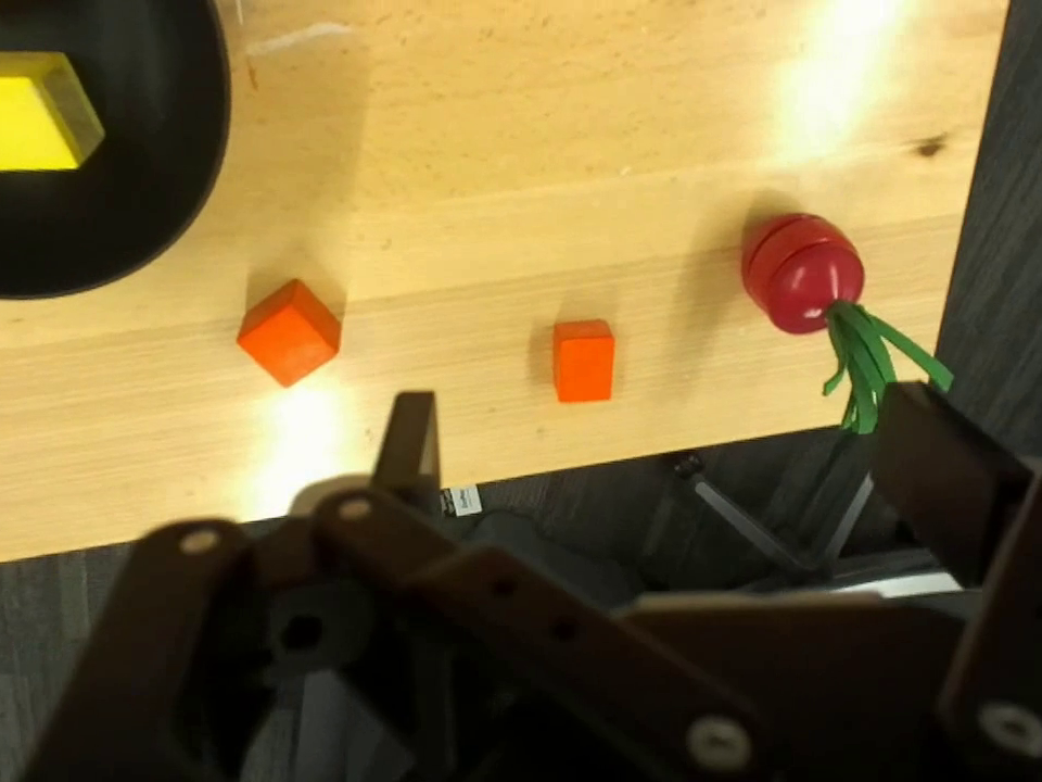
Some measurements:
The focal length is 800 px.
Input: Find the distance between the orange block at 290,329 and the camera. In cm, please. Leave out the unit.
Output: 37.2
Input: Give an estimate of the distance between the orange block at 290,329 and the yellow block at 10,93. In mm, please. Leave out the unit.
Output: 136
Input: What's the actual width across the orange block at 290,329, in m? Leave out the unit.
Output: 0.040
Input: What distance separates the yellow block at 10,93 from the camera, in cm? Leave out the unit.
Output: 29.1
